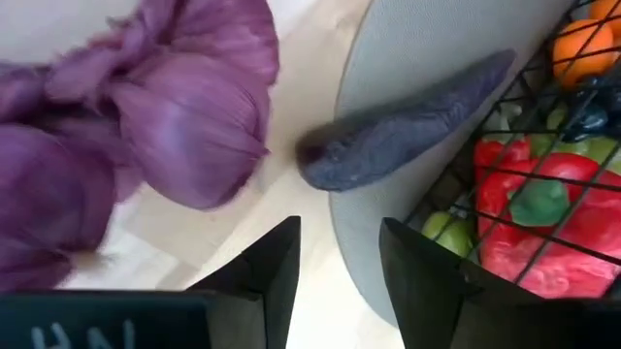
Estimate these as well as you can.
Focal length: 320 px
the red pepper seen at (488,148) side relative to gripper (left/right) = Right.
the green leaf seen at (539,204) L/R = Right.
fingertips to the red pepper seen at (488,148) along approach axis = 4.2 inches.
fingertips to the green leaf seen at (539,204) along approach axis = 2.4 inches.
